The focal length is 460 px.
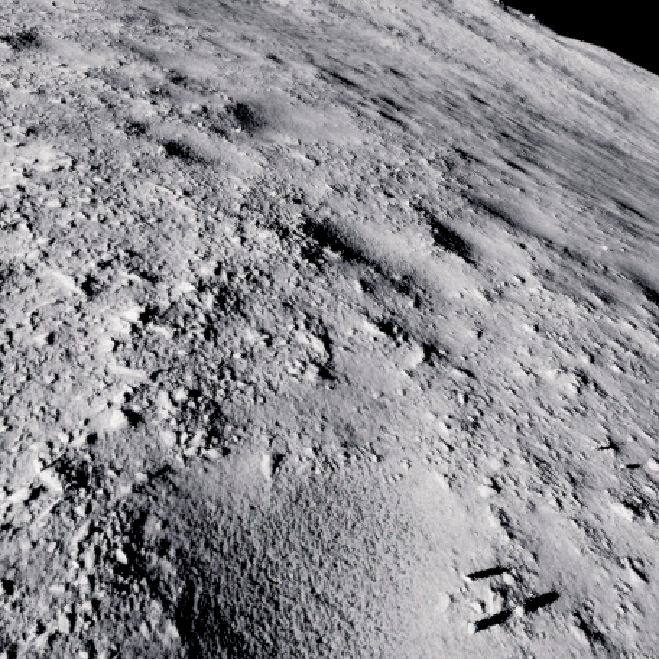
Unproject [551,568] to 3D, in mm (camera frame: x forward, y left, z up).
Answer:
(1404, -727, -785)

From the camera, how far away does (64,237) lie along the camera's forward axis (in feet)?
7.38

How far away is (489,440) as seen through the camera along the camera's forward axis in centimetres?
183

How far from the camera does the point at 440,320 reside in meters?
2.50

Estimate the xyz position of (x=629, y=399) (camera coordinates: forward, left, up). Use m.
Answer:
(2.31, -1.61, -0.38)

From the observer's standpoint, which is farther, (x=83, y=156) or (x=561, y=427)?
(x=83, y=156)

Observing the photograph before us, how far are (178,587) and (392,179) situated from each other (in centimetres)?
380

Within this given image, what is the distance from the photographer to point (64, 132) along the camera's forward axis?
3.17 metres

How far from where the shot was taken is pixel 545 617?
127 centimetres

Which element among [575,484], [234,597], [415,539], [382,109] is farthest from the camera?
[382,109]

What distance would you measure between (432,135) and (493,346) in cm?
509

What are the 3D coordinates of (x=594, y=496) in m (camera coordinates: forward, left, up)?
(1.70, -1.05, -0.66)

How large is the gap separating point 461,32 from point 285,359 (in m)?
33.7

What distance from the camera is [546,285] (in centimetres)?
326

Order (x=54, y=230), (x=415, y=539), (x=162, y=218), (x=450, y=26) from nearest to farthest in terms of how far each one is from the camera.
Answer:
1. (x=415, y=539)
2. (x=54, y=230)
3. (x=162, y=218)
4. (x=450, y=26)

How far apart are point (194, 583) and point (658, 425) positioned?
2.26 meters

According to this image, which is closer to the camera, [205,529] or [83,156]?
[205,529]

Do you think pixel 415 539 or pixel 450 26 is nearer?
pixel 415 539

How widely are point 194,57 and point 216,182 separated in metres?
3.66

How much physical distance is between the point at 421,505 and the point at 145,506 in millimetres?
846

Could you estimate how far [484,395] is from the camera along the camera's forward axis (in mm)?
2058

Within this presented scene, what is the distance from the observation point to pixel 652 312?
3.36 m

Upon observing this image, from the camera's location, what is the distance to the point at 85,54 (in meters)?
4.69
